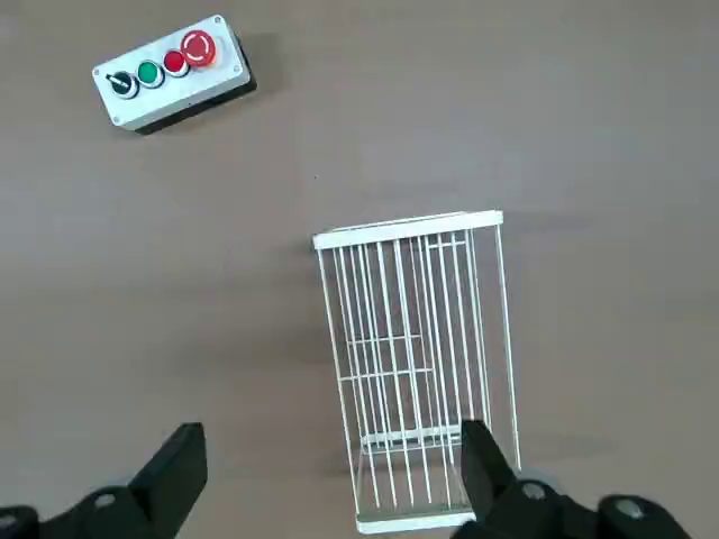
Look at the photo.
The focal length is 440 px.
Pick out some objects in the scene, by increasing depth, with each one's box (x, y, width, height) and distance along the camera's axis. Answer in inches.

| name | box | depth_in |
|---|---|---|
| push button control box | [92, 15, 164, 118] | 19.6 |
| white wire basket | [313, 210, 208, 323] | 23.2 |

